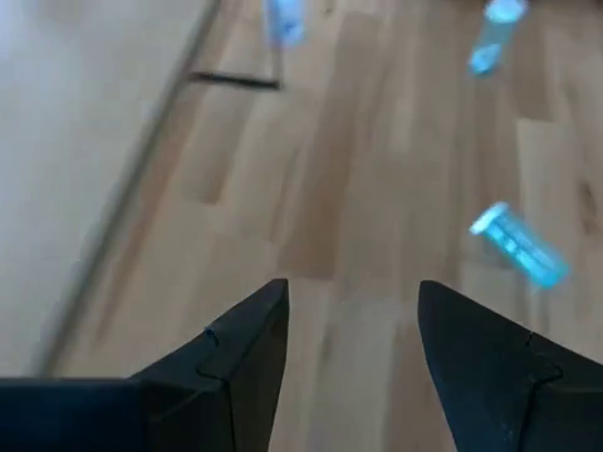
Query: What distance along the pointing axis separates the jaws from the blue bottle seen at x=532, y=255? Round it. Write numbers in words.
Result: six inches
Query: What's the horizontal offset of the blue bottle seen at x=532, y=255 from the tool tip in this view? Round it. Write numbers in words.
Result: right by five inches
